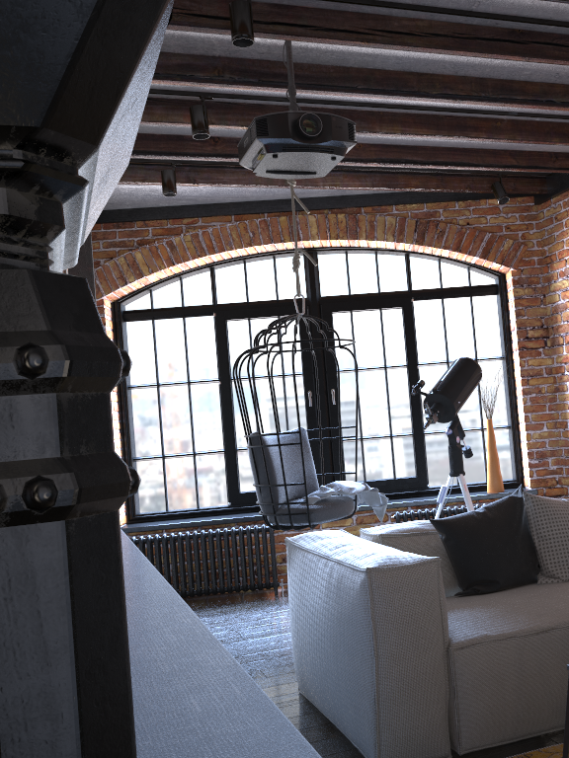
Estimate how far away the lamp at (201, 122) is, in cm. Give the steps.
Opposite edges: (201, 99), (205, 140)
Physical span ≈ 19.5 cm
Apparent span = √((205 - 201)² + (140 - 99)²) = 41 px
Focal length ≈ 880 px
Depth = focal length × physical span / apparent span = 880 × 19.5 / 41 = 418.5 cm
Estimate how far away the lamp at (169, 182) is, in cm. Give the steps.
Opposite edges: (168, 165), (170, 197)
Physical span ≈ 18.7 cm
Apparent span = √((170 - 168)² + (197 - 165)²) = 32 px
Depth = focal length × physical span / apparent span = 880 × 18.7 / 32 = 514.2 cm
